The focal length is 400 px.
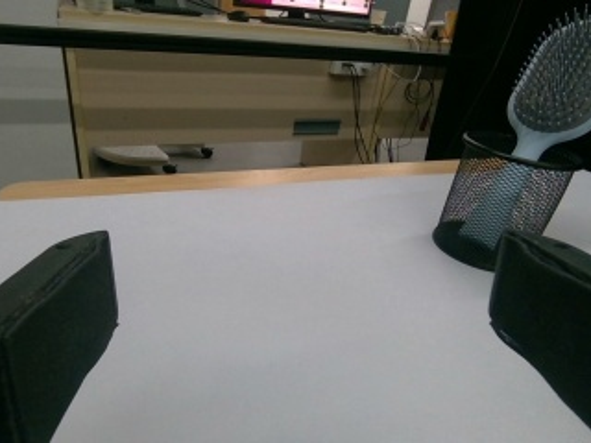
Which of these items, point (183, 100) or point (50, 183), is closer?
point (50, 183)

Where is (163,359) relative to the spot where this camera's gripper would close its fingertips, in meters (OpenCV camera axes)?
(-0.074, 0.070, 0.107)

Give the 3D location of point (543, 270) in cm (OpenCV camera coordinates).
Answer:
(4.8, 1.0, 8.3)

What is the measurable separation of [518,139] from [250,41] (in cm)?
87.3

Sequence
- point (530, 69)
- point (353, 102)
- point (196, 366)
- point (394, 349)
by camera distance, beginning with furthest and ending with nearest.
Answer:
point (353, 102) > point (530, 69) > point (394, 349) > point (196, 366)

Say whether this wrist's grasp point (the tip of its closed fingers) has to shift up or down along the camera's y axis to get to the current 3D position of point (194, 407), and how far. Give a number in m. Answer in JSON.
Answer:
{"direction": "down", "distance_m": 0.086}

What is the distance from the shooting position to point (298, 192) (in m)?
0.45

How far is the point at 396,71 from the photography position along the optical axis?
165.3cm

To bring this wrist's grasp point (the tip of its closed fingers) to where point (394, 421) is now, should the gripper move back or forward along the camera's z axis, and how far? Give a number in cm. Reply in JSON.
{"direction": "forward", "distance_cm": 9.5}

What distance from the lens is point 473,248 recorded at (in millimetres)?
355

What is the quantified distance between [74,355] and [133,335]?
0.17 metres

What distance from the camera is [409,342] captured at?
26.2cm

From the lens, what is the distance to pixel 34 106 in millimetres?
1143

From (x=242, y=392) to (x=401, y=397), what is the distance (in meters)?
0.09

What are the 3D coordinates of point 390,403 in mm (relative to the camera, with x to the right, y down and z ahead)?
(50, 97, 219)

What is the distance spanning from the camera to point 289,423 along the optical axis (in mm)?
198

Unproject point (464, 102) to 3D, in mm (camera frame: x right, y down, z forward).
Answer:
(612, -435, 1519)

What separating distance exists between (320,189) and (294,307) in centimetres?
21.5

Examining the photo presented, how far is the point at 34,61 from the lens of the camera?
3.595 ft

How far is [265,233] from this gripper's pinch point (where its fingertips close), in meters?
0.25

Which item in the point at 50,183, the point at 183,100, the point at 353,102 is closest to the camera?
the point at 50,183

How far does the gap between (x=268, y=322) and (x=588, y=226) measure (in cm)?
39.9

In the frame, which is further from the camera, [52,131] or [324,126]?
[324,126]

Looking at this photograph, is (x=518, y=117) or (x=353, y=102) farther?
(x=353, y=102)

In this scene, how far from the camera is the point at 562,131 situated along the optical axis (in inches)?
13.72

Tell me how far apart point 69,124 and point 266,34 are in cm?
71.0

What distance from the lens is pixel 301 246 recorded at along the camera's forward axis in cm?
34.9
